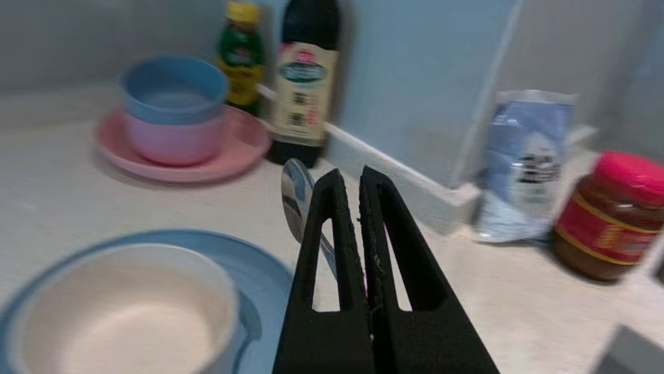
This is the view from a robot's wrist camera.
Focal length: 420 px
Which is the closer of the two, the spot at (66, 70) or the spot at (550, 293)? The spot at (550, 293)
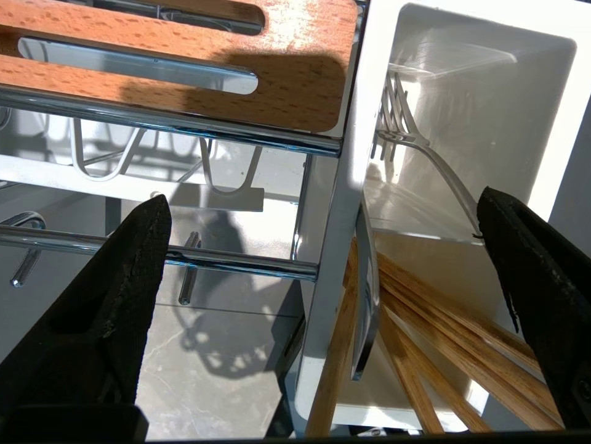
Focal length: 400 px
Which is the closer of the two, the spot at (306, 50) or the spot at (191, 403)? The spot at (306, 50)
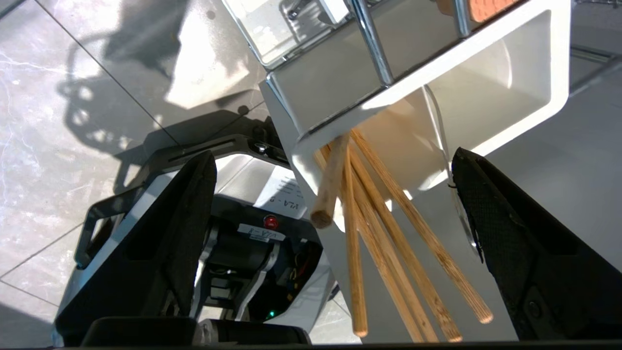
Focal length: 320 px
Which is the closer of the two, the spot at (132, 205) or the spot at (186, 90)? The spot at (132, 205)
